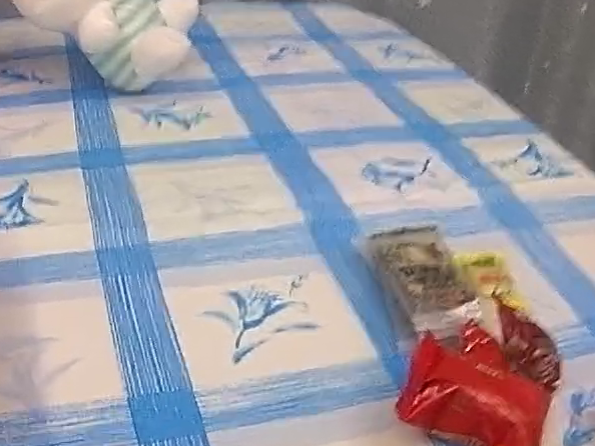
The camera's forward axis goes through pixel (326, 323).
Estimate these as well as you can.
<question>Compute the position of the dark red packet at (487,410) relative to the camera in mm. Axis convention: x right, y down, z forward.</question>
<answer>(74, 50, 282)</answer>
